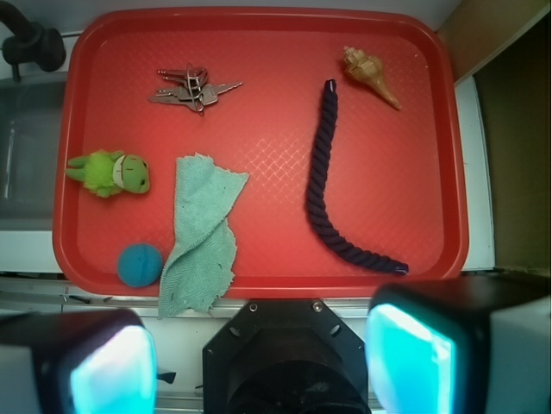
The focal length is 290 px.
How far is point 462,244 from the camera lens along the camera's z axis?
26.4 cm

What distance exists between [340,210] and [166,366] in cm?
22.7

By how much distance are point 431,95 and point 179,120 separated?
0.859 ft

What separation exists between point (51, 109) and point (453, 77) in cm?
43.1

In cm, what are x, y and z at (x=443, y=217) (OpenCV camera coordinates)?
(18.1, 0.7, 27.7)

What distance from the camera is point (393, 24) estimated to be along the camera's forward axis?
0.926 ft

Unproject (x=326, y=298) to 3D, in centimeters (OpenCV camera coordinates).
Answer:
(5.9, 8.1, 26.1)

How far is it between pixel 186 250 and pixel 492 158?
0.322 meters

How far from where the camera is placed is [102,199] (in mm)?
280

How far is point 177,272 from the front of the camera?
0.252 meters

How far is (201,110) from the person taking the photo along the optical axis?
0.284 meters

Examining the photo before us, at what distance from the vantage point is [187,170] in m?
0.270

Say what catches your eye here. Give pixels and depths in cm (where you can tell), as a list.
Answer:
- red tray [276, 61]: 28.9 cm
- seashell [372, 76]: 27.3 cm
- teal crocheted ball [140, 263]: 24.5 cm
- light-blue cloth [204, 234]: 26.3 cm
- dark blue rope [317, 184]
- green animal [109, 172]: 25.2 cm

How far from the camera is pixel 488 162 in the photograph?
0.930 ft

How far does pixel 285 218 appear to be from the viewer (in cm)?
27.6
